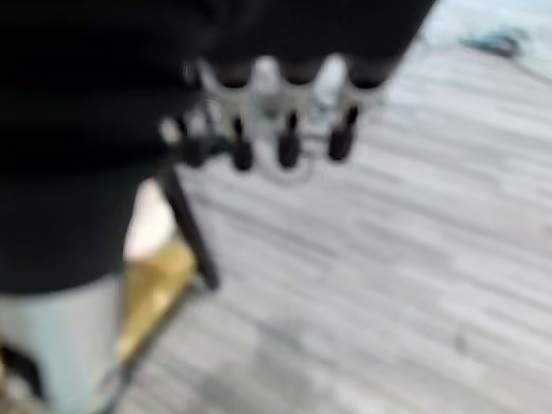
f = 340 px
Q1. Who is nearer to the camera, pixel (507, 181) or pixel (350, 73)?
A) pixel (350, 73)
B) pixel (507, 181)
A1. A)

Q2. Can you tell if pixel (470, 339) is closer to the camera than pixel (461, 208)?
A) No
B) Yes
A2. B)

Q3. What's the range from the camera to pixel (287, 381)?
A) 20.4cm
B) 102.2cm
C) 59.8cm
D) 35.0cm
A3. C)

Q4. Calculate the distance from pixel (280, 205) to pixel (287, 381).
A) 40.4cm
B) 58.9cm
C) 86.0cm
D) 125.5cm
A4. A)

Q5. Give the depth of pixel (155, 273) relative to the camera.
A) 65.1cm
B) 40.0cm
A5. A)

